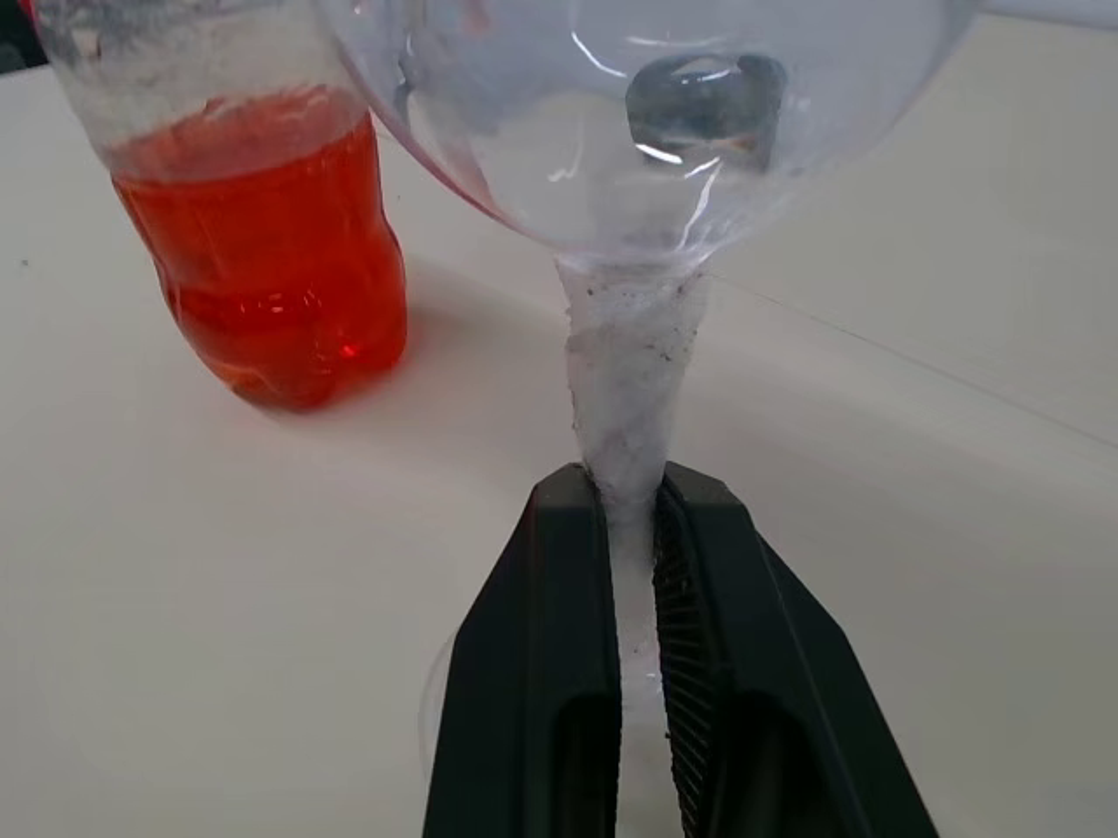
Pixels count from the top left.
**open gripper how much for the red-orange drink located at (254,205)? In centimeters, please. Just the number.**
6

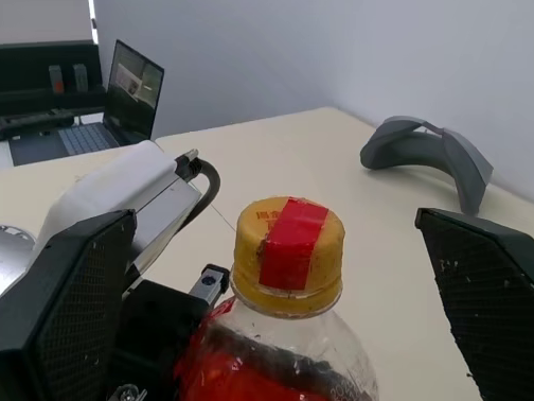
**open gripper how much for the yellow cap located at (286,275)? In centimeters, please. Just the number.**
3

